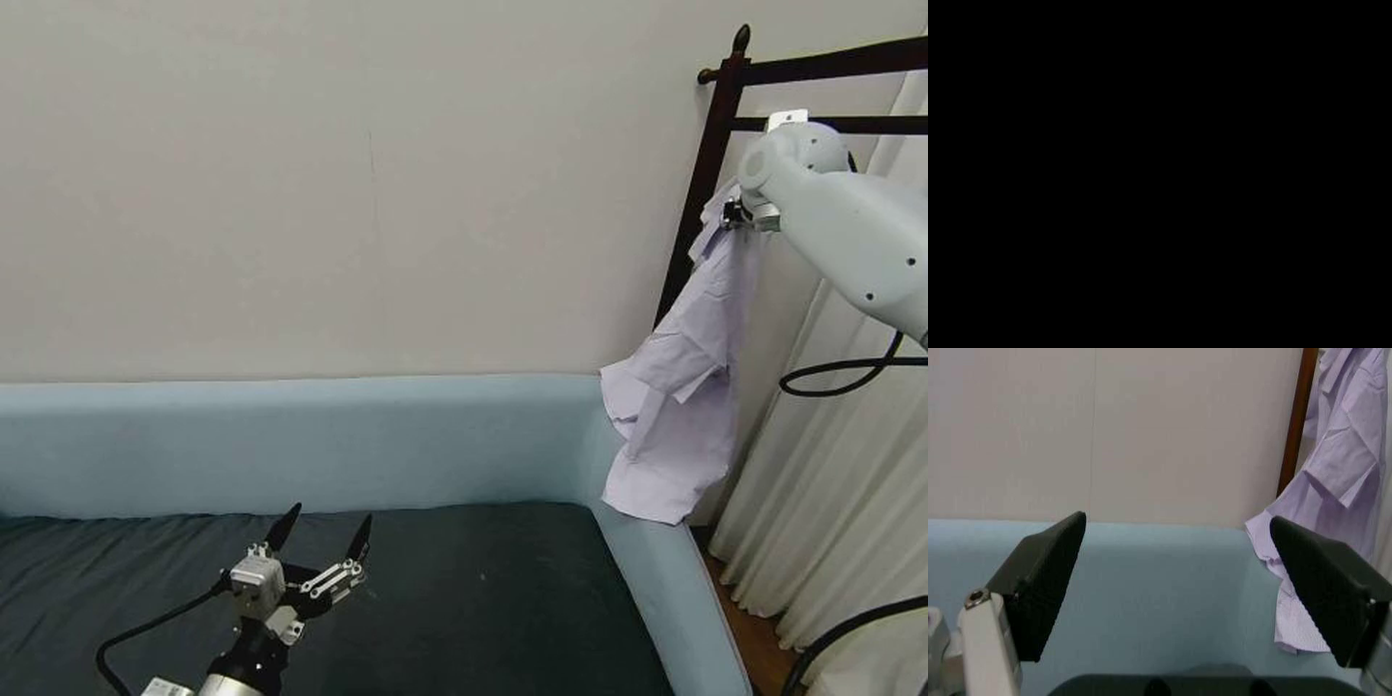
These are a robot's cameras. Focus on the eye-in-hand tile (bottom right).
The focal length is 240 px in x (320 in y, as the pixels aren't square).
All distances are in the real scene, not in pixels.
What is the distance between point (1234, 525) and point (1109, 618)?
20.61 inches

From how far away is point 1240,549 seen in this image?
842 mm

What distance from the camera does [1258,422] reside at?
835 millimetres

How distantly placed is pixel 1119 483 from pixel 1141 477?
0.238 ft

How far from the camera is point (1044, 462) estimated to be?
25.47 inches

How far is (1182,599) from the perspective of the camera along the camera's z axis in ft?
2.617

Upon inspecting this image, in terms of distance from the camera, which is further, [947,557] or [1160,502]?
[1160,502]

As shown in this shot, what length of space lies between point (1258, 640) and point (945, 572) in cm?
93.0

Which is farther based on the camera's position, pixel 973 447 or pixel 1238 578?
pixel 1238 578

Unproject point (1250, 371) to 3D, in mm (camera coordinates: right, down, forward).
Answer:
(306, -380, 779)

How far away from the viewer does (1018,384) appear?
1.922 ft

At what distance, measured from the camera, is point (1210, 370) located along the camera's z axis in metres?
0.736

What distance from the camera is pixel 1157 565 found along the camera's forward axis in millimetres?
742

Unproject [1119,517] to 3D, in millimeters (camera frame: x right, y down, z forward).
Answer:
(-123, -16, 754)

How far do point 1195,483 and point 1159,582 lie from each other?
11.00 inches

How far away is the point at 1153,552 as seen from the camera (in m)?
0.727

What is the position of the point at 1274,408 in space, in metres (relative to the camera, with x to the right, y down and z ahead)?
(0.417, -0.311, 0.842)

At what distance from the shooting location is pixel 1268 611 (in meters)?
0.797

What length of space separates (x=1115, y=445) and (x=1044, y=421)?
0.635 feet

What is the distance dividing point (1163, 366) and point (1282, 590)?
25.23 inches

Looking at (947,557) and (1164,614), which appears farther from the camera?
(1164,614)
